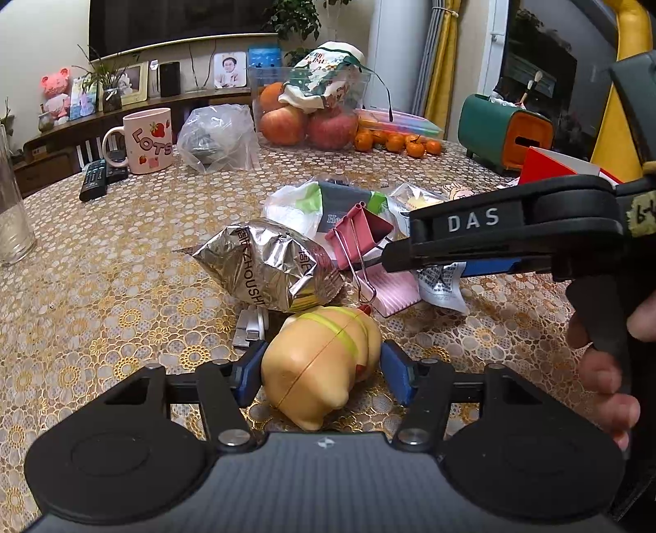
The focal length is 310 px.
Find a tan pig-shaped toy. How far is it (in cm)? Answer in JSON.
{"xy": [322, 350], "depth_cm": 11.7}
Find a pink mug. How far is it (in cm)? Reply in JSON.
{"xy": [146, 130], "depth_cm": 37.1}
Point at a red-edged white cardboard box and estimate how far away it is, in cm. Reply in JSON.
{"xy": [543, 163], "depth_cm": 27.6}
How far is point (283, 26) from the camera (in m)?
1.244
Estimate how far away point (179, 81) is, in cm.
139.9
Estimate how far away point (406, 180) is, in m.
0.428
